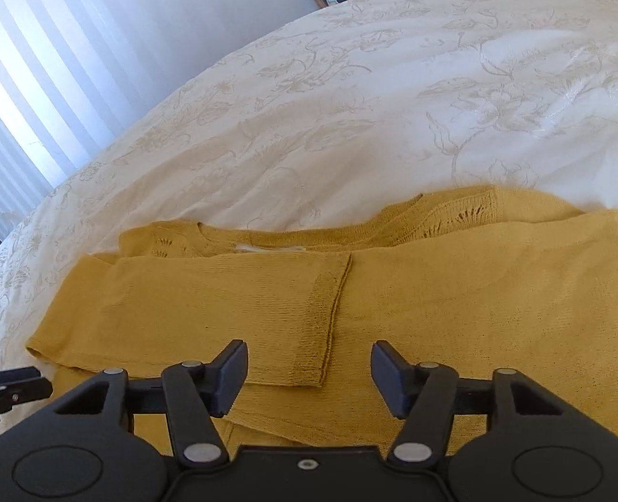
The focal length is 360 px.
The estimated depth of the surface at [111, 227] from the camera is four hundred twenty millimetres.
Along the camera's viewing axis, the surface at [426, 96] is three hundred eight millimetres out.
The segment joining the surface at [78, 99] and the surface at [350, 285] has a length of one thousand four hundred forty-seven millimetres.
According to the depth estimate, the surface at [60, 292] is three hundred thirty-nine millimetres from the camera.
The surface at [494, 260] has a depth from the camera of one hundred seventy-five millimetres.
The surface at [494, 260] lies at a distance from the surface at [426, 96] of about two hundred four millimetres.
